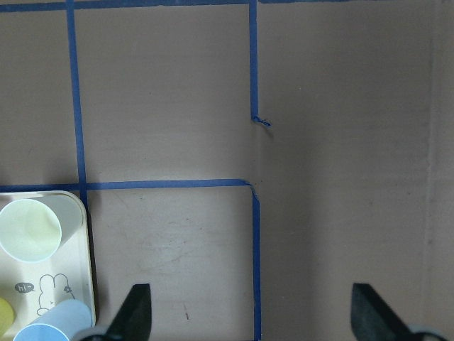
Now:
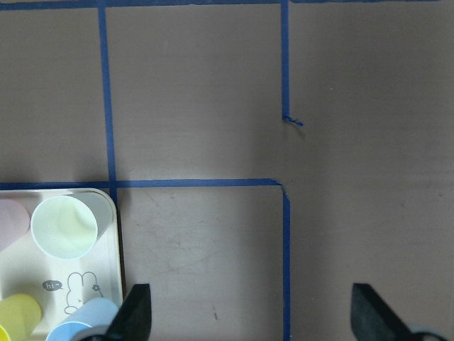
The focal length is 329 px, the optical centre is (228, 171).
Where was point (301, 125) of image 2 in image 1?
[269, 125]
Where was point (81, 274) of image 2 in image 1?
[53, 276]
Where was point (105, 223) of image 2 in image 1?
[74, 225]
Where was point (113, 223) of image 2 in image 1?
[83, 225]
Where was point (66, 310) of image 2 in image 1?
[38, 311]
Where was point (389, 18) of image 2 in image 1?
[355, 18]
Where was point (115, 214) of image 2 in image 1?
[85, 216]
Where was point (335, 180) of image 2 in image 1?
[304, 179]
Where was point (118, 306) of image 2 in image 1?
[89, 307]
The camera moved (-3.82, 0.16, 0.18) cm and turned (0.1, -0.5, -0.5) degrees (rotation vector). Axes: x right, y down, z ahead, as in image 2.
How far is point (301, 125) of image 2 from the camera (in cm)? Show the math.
Same point in image 1: (269, 125)
Lens distortion: small
With the camera's turn undone = (269, 125) rotated by (-0.1, 0.5, 0.5) degrees = (272, 126)
Parallax in x = 272 - 301 = -29 px
Pixels from centre = 272 - 228 = 44 px
Depth = (focal length × move right - pixels from centre × move ahead) / parallax = (329 × (-3.82) - 44 × 0.18) / (-29) = (-1256.78 - 7.92) / (-29) = -1264.7 / (-29) = 43.6 cm
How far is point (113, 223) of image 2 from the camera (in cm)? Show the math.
Same point in image 1: (83, 225)
Lens distortion: small
With the camera's turn undone = (83, 225) rotated by (-0.1, 0.5, 0.5) degrees = (86, 224)
Parallax in x = 86 - 113 = -27 px
Pixels from centre = 86 - 228 = -142 px
Depth = (focal length × move right - pixels from centre × move ahead) / parallax = (329 × (-3.82) - (-142) × 0.18) / (-27) = (-1256.78 - (-25.56)) / (-27) = -1231.22 / (-27) = 45.6 cm
